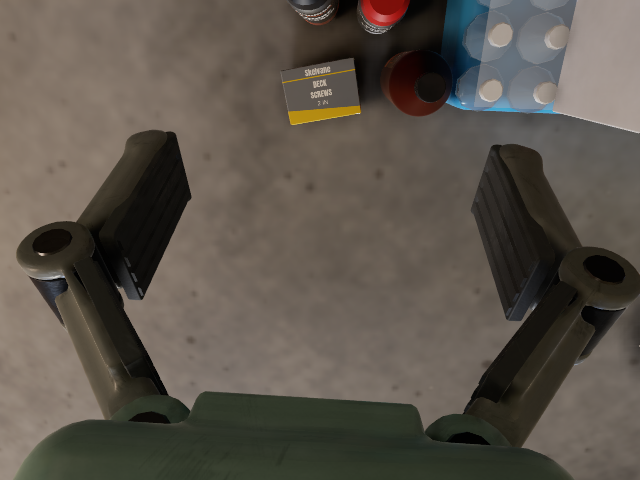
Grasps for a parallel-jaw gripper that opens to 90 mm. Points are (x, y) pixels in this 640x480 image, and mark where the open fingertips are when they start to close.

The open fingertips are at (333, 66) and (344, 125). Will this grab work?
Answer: No

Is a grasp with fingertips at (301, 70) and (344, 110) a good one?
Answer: No

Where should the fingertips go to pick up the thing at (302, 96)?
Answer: [[317, 60], [327, 120]]

